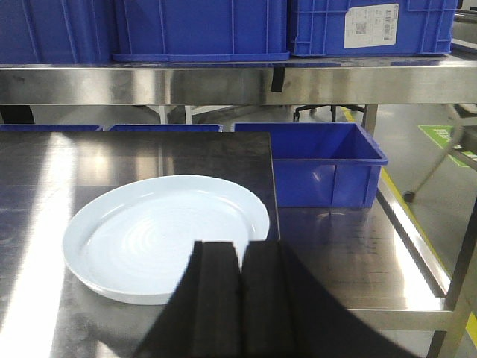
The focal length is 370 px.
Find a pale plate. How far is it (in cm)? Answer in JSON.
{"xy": [128, 242], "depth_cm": 34.6}
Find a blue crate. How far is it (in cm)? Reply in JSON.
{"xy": [326, 163], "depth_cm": 107.8}
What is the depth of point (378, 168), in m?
1.084
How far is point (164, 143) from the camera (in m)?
0.561
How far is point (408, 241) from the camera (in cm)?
97.7
